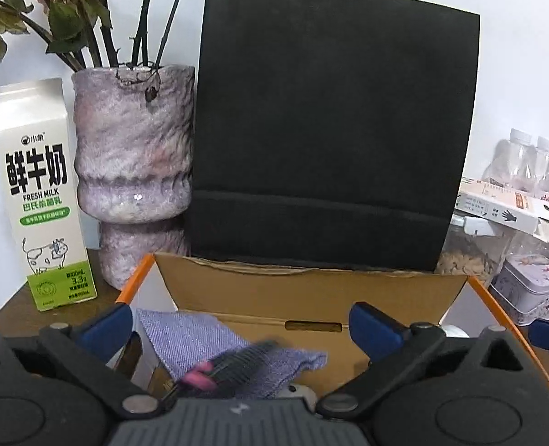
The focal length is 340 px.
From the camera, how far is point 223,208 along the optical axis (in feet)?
1.02

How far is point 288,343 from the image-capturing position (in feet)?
1.01

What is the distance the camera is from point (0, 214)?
1.404ft

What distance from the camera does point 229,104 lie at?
0.902ft

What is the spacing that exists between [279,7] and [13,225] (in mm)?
308

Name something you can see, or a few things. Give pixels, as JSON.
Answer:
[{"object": "coiled cable", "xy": [238, 366]}, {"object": "purple cloth", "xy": [192, 335]}]

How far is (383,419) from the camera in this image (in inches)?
2.12

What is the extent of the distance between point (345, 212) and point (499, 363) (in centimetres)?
23.7

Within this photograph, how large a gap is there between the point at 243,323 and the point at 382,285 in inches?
5.53

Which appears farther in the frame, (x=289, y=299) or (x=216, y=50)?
(x=289, y=299)

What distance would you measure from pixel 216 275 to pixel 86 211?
0.14 m

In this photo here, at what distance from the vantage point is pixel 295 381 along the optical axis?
0.27 meters

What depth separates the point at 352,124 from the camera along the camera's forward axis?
279 mm

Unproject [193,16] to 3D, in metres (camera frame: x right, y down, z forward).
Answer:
(-0.088, -0.239, 0.333)

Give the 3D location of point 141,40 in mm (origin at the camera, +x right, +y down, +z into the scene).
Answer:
(-106, -152, 237)

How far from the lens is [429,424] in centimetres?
5.0

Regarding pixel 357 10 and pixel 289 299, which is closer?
pixel 357 10
